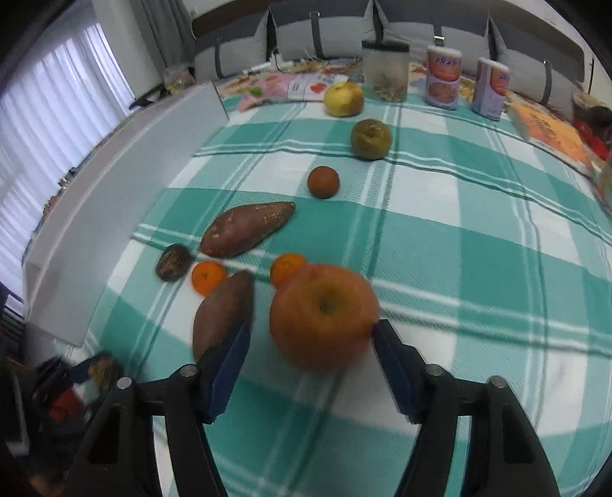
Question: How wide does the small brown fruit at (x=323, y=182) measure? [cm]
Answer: about 3.2 cm

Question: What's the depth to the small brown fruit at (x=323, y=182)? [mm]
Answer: about 211 mm

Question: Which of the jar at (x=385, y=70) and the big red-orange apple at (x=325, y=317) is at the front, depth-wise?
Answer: the big red-orange apple

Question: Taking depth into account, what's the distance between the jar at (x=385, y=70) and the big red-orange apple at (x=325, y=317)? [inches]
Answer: about 16.4 in

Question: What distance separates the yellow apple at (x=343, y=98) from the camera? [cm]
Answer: about 28.5 cm

